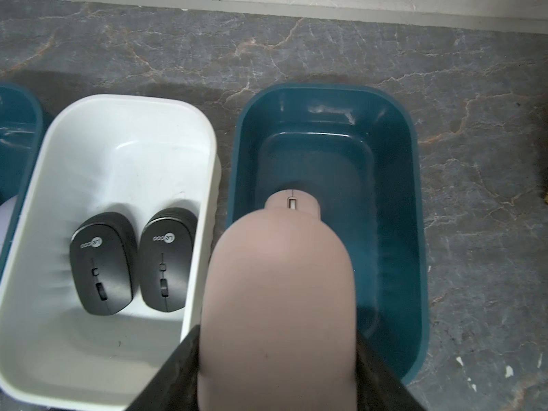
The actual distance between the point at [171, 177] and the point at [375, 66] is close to 29 centimetres.
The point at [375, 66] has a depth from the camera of 30 centimetres.
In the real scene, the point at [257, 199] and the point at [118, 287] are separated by 16 centimetres, point to point.
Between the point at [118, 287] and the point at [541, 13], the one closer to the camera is the point at [118, 287].
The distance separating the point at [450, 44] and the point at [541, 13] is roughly 14 centimetres.
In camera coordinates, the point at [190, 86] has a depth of 30 centimetres.
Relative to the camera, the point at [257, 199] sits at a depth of 26 centimetres.
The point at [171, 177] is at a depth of 27 centimetres.
